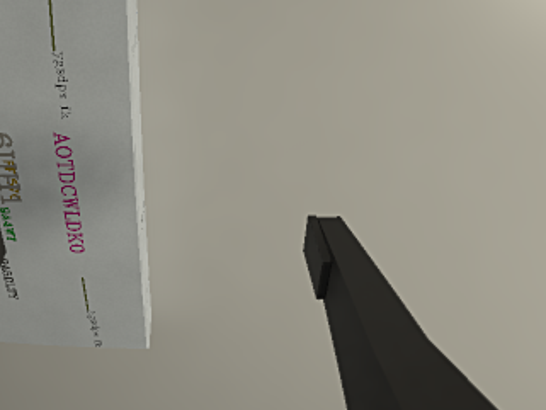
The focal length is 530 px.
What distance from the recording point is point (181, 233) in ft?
0.633

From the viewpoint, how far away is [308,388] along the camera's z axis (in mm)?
256

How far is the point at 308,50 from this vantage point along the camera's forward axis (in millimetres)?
161

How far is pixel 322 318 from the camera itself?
22.8cm

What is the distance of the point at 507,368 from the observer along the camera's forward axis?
27.6 cm

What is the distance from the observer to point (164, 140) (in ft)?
0.561

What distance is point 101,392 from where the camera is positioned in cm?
24.0

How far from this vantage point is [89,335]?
189mm
